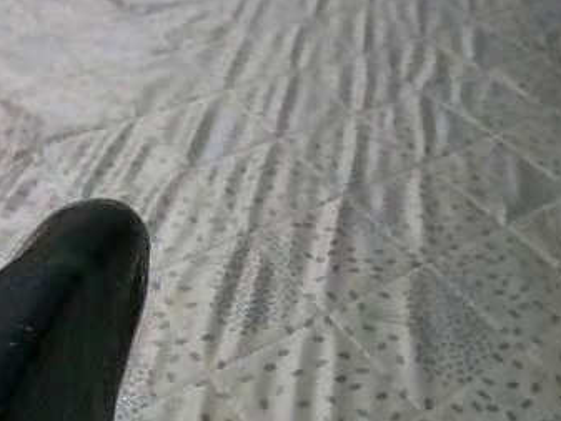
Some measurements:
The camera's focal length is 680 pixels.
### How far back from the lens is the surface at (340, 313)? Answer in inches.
The depth at the surface at (340, 313) is 19.5 inches.

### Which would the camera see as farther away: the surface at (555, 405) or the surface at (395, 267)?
Looking at the surface at (555, 405) and the surface at (395, 267), the one further back is the surface at (395, 267).

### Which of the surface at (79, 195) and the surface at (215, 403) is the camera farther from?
Of the surface at (79, 195) and the surface at (215, 403), the more remote from the camera is the surface at (79, 195).

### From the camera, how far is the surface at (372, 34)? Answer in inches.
The surface at (372, 34) has a depth from the camera of 32.0 inches.

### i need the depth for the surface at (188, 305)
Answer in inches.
By my estimate, the surface at (188, 305) is 19.5 inches from the camera.

